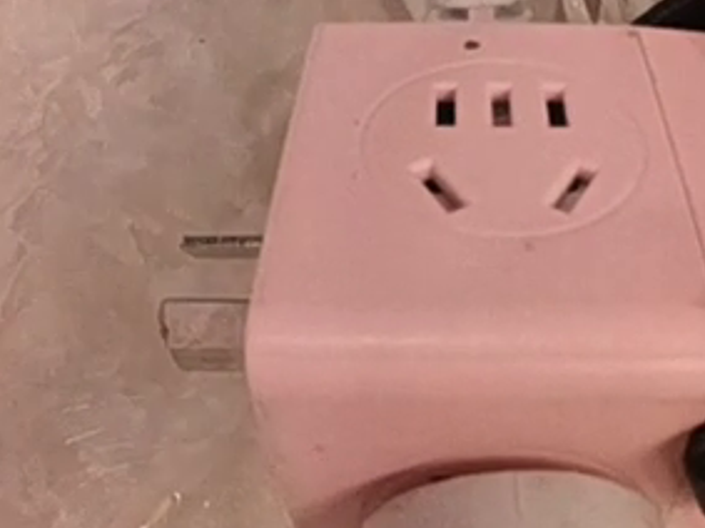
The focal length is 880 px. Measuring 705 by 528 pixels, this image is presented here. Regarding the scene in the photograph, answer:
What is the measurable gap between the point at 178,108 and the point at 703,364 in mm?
268

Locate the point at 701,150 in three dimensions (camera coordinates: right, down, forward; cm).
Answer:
(3.8, -1.3, 9.1)

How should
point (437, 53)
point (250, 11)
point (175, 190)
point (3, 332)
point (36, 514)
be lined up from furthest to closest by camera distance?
point (250, 11) → point (175, 190) → point (3, 332) → point (36, 514) → point (437, 53)

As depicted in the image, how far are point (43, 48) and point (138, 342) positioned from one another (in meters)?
0.125

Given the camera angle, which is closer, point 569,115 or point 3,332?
point 569,115

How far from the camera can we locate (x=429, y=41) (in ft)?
0.352

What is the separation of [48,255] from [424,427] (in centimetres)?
24.0

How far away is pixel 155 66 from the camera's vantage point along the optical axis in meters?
0.322

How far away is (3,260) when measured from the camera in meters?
0.290

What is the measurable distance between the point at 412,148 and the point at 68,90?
25.5 centimetres

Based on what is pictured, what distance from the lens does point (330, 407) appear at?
7.9cm

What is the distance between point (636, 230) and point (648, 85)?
0.025 meters

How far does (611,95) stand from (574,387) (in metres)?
0.039

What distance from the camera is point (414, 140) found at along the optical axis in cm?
9.4

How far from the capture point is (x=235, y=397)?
0.279 meters

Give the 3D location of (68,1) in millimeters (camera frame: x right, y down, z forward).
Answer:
(-116, -103, 331)

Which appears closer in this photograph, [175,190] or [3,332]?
[3,332]

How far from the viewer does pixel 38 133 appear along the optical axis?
0.308 metres

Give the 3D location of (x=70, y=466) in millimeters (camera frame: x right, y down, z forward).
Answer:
(-91, 64, 267)

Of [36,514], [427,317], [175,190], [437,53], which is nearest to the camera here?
[427,317]

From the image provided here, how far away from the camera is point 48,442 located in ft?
0.883

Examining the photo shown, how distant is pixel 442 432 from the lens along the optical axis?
80 millimetres

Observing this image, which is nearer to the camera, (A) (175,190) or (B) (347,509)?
(B) (347,509)
